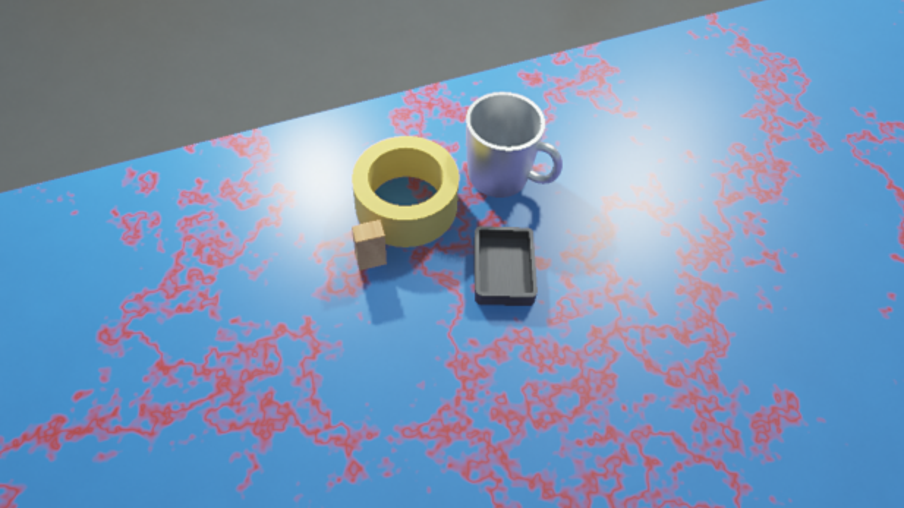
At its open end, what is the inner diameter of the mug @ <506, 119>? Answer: ~7.3 centimetres
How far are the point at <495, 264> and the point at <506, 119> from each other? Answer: ~16.1 centimetres
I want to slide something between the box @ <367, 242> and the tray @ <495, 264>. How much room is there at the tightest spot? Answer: ~8.7 centimetres
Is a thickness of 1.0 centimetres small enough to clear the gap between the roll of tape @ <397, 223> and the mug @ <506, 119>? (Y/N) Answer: Y
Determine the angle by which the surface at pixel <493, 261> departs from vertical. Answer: ~90°
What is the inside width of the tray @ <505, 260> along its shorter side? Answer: ~5.1 centimetres
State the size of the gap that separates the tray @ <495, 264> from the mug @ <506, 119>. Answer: ~4.9 centimetres
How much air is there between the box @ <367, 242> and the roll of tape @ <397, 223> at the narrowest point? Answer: ~0.6 centimetres
